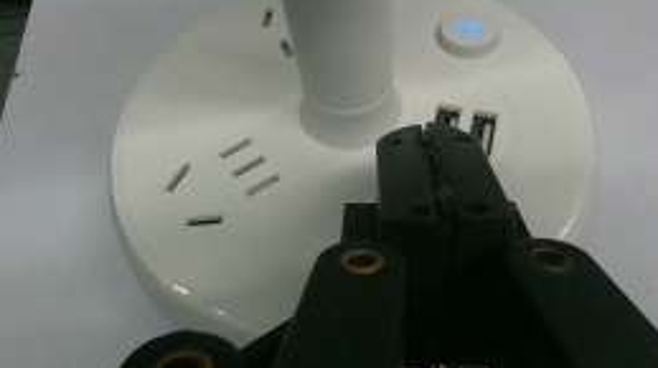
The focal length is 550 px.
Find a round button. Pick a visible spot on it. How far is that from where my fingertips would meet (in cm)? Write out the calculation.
Where the fingertips would meet: pixel (418, 191), depth ≈ 11.4 cm
Round button: pixel (471, 34), depth ≈ 14.5 cm
Ahead = object depth - fingertip depth = 14.5 - 11.4 = 3.1 cm
Right of the fingertips ≈ 1.7 cm
Down from the fingertips ≈ -3.9 cm
Distance = √(ahead² + right² + down²) = √(3.1² + 1.7² + (-3.9)²) = 5.3 cm
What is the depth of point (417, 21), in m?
0.152
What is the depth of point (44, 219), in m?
0.156
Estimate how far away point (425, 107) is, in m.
0.134
